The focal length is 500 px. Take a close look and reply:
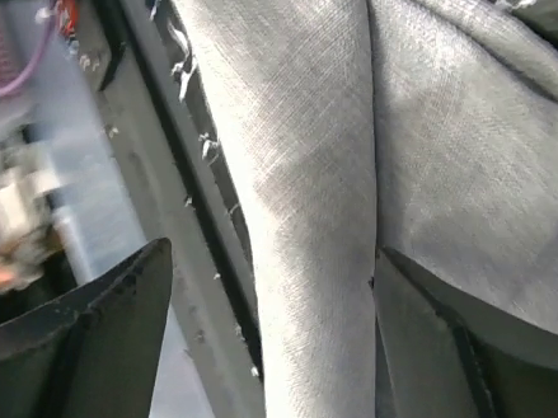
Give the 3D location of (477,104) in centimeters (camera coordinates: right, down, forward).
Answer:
(5.0, -2.6, 12.5)

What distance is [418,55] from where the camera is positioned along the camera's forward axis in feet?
0.439

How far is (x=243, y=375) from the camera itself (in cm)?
32.9

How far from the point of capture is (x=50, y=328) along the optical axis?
0.084m

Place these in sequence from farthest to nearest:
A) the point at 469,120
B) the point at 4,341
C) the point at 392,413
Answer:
the point at 392,413 > the point at 469,120 > the point at 4,341

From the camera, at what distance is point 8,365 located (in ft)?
0.201

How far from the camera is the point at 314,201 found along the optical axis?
0.500 ft

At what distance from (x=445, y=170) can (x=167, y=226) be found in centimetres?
25.0

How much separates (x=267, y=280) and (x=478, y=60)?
0.093 meters

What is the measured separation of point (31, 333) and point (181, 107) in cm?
21.4

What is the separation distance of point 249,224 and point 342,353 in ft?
0.176

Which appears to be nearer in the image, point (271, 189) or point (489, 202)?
point (489, 202)

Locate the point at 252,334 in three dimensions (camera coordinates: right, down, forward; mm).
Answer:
(-16, 77, 310)

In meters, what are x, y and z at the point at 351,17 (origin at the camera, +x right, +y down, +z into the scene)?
(0.020, -0.052, 0.133)

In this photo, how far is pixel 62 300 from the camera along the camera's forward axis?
0.325 feet

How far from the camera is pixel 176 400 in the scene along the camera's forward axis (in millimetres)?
516

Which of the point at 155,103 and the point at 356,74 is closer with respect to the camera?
the point at 356,74

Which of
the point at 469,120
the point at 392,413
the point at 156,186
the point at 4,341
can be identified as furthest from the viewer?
the point at 156,186

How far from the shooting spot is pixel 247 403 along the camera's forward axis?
0.339 meters

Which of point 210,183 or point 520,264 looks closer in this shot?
point 520,264

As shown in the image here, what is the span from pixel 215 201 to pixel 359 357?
13.6 cm

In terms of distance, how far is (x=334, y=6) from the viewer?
13.2 centimetres

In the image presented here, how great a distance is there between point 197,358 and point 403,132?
305 mm
